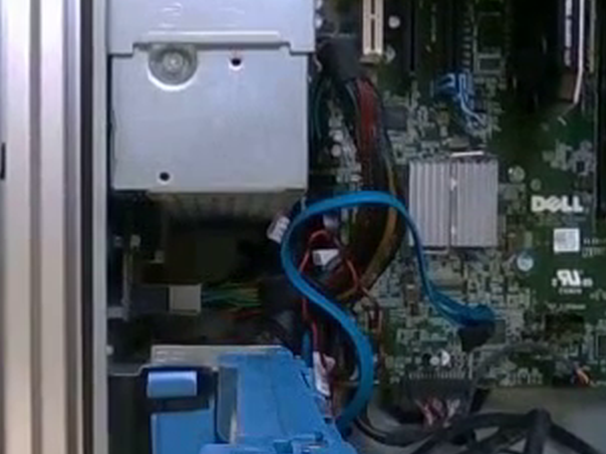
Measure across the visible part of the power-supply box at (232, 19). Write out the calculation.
Physical size: about 6.4 cm
Opposite edges: (109, 19), (314, 19)
Size in pixels = 314 - 109 = 205 px
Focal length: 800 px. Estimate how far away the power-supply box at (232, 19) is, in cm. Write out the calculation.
Distance = focal length * physical size / size in pixels = 800 * 6.4 / 205 = 25.0 cm
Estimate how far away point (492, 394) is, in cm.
40.7
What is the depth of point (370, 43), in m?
0.379
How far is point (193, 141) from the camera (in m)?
0.250
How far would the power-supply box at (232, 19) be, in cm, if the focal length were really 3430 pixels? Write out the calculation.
Distance = focal length * physical size / size in pixels = 3430 * 6.4 / 205 = 107.1 cm
